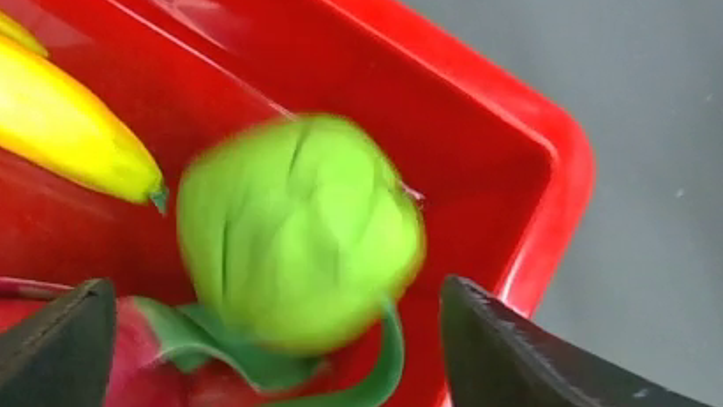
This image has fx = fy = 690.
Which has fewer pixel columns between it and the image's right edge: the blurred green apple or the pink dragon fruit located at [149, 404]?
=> the blurred green apple
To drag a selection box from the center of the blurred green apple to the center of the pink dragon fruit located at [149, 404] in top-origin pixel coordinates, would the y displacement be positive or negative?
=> positive
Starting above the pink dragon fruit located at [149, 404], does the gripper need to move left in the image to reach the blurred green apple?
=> no
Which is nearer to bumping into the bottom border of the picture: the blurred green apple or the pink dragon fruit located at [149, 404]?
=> the pink dragon fruit
